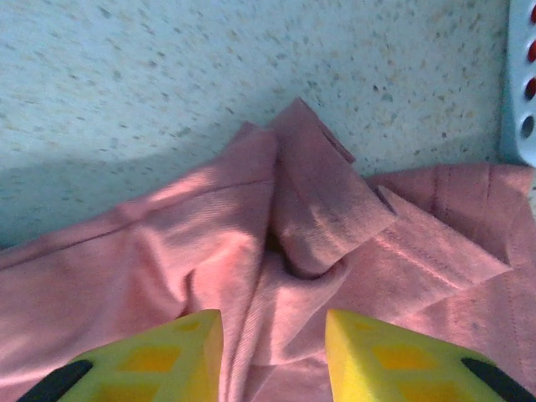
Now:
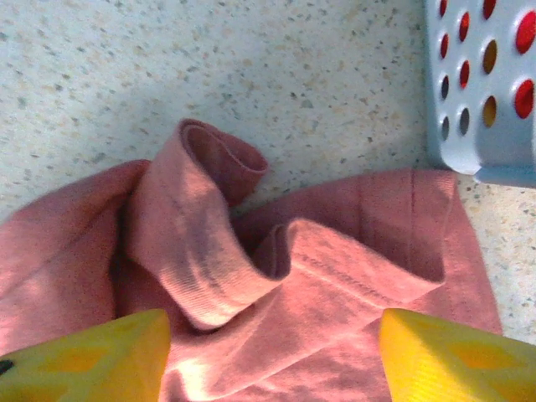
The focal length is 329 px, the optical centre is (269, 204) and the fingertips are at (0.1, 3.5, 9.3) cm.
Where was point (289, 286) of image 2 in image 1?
[364, 258]
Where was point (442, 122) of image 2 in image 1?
[523, 121]
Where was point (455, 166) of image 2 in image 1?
[533, 162]
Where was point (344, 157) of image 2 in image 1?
[418, 150]
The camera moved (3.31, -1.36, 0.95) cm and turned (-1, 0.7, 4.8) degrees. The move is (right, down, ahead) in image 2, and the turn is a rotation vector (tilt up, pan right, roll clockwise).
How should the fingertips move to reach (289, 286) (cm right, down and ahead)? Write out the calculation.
In image 1: (364, 258)
Lens distortion: small
With the camera's turn undone = (364, 258) rotated by (1, -0.7, -4.8) degrees = (363, 244)
Parallax in x = 363 - 289 = 74 px
Pixels from centre = 363 - 269 = 94 px
Depth = (focal length × move right - pixels from centre × move ahead) / parallax = (329 × 3.31 - 94 × 0.95) / 74 = (1088.99 - 89.3) / 74 = 999.69 / 74 = 13.5 cm
Right of the camera = (x - centre x) × depth / focal length = (289 - 269) × 13.5 / 329 = 0.8 cm
Down from the camera = (y - centre y) × depth / focal length = (286 - 204) × 13.5 / 329 = 3.4 cm
From the fingertips = (right, down, depth) - fingertips = (0.8, 3.4, 13.5) - (0.1, 3.5, 9.3) = (0.7, -0.1, 4.2) cm
Between the fingers? no
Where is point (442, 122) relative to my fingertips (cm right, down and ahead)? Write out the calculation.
In image 1: (523, 121)
Lens distortion: small
With the camera's turn undone = (523, 121) rotated by (1, -0.7, -4.8) degrees = (510, 95)
Parallax in x = 510 - 442 = 68 px
Pixels from centre = 510 - 269 = 241 px
Depth = (focal length × move right - pixels from centre × move ahead) / parallax = (329 × 3.31 - 241 × 0.95) / 68 = (1088.99 - 228.95) / 68 = 860.04 / 68 = 12.6 cm
Right of the camera = (x - centre x) × depth / focal length = (442 - 269) × 12.6 / 329 = 6.6 cm
Down from the camera = (y - centre y) × depth / focal length = (122 - 204) × 12.6 / 329 = -3.1 cm
From the fingertips = (right, down, depth) - fingertips = (6.6, -3.1, 12.6) - (0.1, 3.5, 9.3) = (6.5, -6.6, 3.3) cm
Between the fingers? no
